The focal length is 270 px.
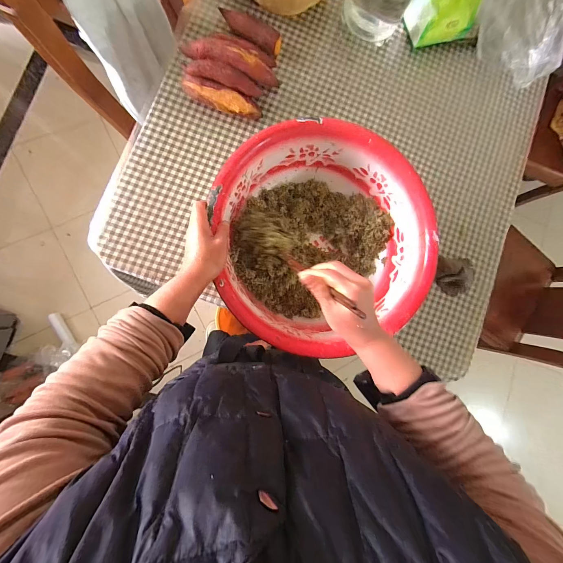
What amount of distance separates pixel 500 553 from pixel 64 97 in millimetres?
1944

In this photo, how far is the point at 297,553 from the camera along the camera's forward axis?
0.148 meters

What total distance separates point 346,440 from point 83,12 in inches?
32.52

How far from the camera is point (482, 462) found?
27.4 cm

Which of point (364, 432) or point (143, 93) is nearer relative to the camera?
point (364, 432)

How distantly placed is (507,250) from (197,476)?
134.3 cm

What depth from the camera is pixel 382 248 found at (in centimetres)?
56.2

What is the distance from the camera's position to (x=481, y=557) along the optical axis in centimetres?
15.4

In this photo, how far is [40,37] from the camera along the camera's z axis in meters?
0.484

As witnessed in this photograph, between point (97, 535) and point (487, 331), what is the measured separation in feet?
4.679

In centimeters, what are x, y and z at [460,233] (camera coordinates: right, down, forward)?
(41.1, -11.0, 62.3)

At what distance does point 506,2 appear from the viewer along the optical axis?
597 mm

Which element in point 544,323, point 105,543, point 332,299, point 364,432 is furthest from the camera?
point 544,323

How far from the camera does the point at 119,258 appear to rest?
0.522m

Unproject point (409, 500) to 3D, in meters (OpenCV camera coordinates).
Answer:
(0.086, 0.148, 0.183)

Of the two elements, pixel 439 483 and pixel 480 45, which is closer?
pixel 439 483

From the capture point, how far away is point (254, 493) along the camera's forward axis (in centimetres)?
16.1

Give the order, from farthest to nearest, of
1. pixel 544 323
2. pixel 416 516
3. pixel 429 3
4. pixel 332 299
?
pixel 544 323 → pixel 429 3 → pixel 332 299 → pixel 416 516

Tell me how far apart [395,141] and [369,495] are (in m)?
0.663

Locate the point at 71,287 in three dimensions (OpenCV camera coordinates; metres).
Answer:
(-0.971, 0.027, 1.255)

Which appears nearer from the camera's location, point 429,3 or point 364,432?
point 364,432

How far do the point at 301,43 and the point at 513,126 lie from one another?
54.7cm

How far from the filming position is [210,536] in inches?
5.38
